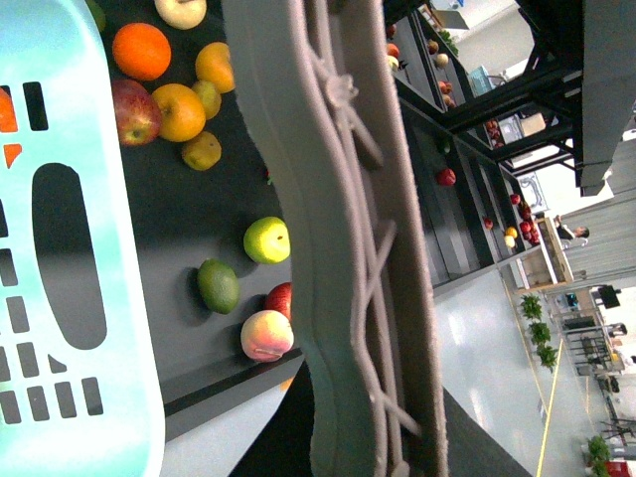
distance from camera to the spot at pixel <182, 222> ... 57 cm.
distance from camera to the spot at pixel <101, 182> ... 21 cm.
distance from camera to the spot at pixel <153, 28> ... 56 cm.
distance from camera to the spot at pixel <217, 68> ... 65 cm.
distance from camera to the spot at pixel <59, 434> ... 22 cm.
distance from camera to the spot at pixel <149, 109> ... 51 cm.
